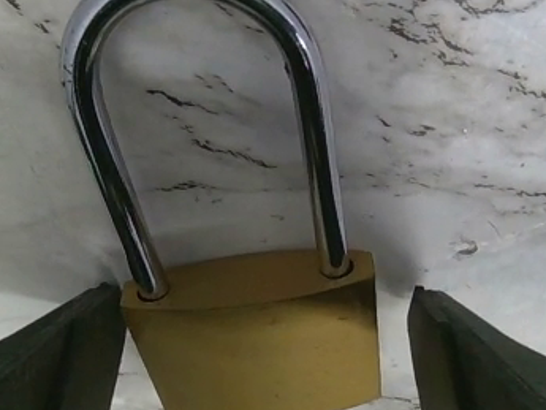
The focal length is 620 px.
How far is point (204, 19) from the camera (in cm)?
10.9
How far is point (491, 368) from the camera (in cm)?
9.3
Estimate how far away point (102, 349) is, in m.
0.132
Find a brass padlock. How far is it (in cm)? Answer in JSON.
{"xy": [261, 337], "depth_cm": 13.8}
